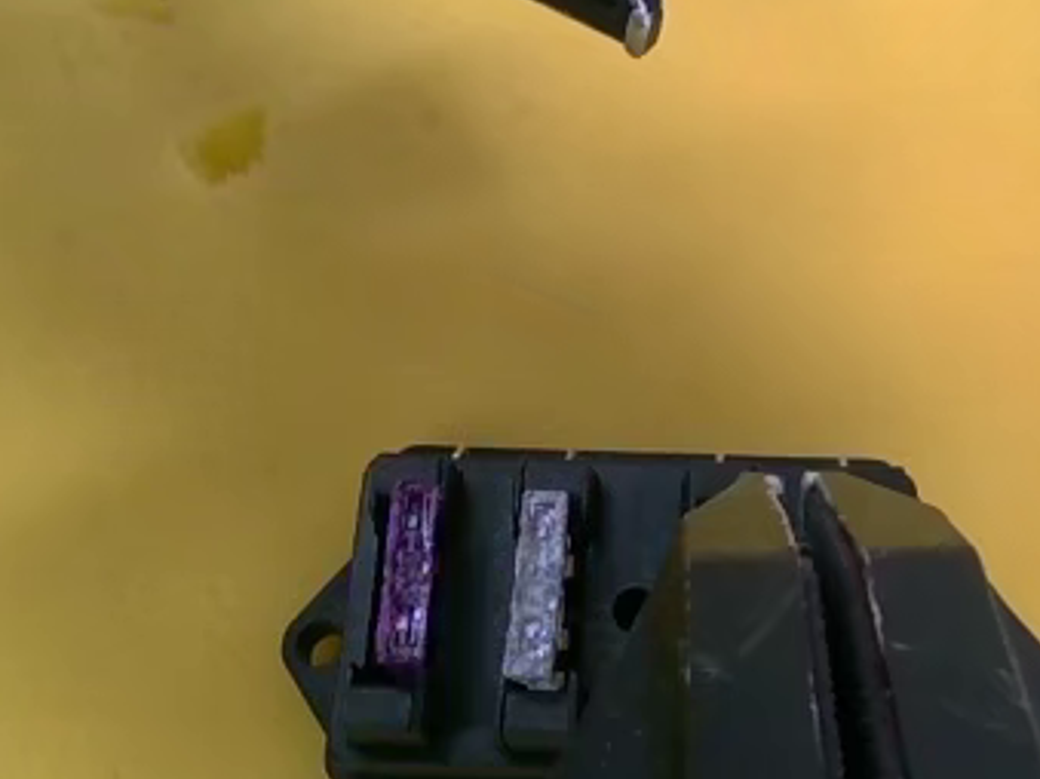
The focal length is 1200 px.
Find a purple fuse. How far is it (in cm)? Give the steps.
Location: (400, 645)
Endpoints: (397, 678), (415, 483)
Size in the image = sqrt((415 - 397)^2 + (678 - 483)^2) = 196 px
Real size ≈ 2.1 cm
Distance from the camera = focal length * real size / size in the image = 1200 * 2.1 / 196 = 12.9 cm
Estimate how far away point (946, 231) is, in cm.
17.0
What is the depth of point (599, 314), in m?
0.16
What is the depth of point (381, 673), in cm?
12.6
